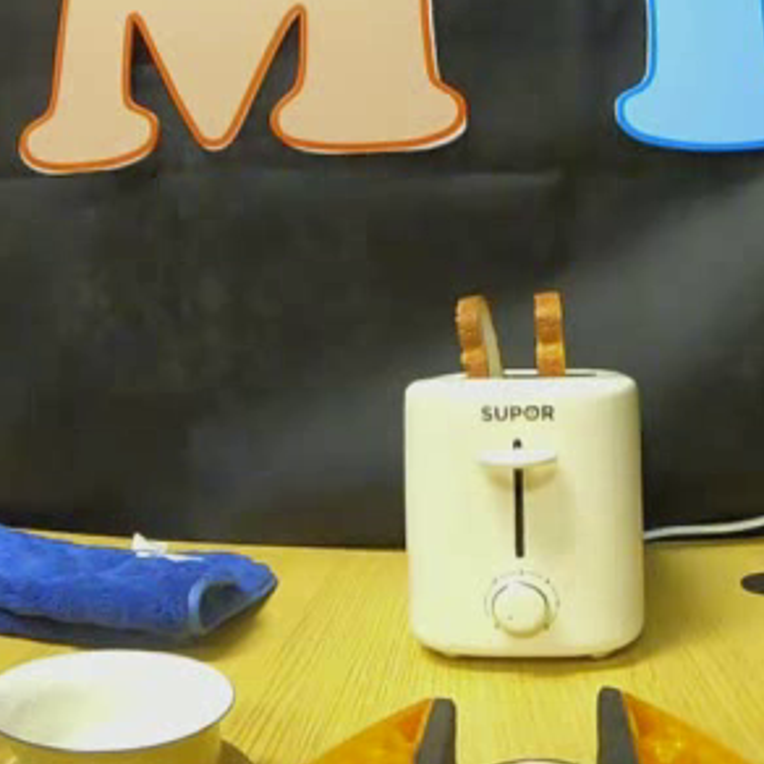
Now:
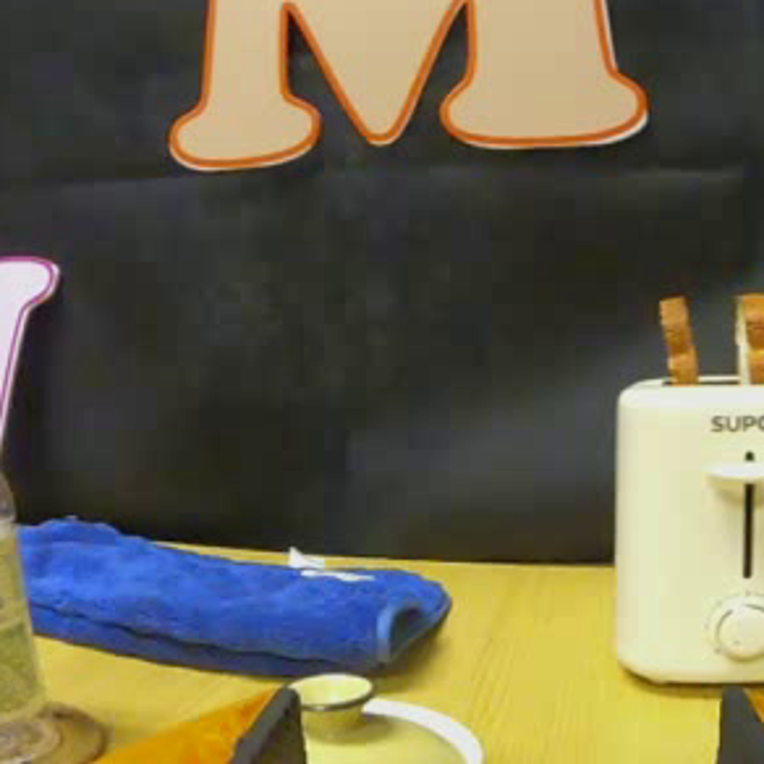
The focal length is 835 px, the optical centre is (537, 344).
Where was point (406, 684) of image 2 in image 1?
[218, 653]
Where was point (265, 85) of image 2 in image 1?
[109, 92]
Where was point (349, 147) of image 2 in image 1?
[185, 152]
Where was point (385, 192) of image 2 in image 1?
[219, 194]
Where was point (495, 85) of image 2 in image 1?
[324, 93]
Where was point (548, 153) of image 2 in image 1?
[371, 157]
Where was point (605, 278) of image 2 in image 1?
[426, 277]
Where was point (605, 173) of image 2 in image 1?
[427, 177]
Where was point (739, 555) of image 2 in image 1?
[511, 537]
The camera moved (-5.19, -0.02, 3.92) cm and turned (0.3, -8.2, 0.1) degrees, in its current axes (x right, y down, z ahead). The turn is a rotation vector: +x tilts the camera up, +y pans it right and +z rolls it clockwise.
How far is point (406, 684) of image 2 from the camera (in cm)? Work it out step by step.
In image 1: (218, 653)
Lens distortion: too large to triangulate
Estimated depth ≈ 42.0 cm
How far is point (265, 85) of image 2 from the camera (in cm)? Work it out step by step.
In image 1: (109, 92)
Lens distortion: too large to triangulate
Estimated depth ≈ 65.6 cm
